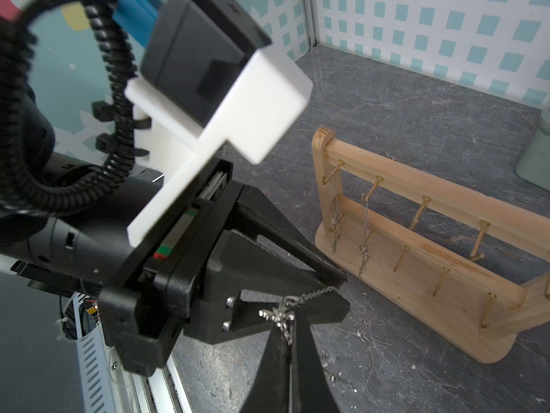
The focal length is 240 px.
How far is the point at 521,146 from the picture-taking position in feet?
1.19

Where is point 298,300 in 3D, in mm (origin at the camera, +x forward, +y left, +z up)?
(127, -13, -47)

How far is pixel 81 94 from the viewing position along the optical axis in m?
0.52

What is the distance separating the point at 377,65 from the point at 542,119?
402mm

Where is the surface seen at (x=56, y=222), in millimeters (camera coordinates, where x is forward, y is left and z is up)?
(120, 105, -7)

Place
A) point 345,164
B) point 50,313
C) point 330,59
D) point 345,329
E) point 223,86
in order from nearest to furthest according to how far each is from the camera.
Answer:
point 223,86, point 345,164, point 345,329, point 50,313, point 330,59

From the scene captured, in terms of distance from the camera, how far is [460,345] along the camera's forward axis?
257 mm

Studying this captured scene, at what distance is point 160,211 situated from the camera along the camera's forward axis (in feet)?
0.34

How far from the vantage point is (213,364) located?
1.091ft

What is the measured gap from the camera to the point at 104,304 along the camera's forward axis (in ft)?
0.31

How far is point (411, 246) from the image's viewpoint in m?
0.25

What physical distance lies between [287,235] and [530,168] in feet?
1.30

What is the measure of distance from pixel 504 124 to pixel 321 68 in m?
0.44

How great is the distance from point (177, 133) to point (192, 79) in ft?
0.06

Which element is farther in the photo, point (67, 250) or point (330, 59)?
point (330, 59)

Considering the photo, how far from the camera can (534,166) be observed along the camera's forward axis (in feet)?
0.99

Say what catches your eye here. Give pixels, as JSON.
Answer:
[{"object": "necklace", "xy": [280, 316]}]

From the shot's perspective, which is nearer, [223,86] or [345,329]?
[223,86]
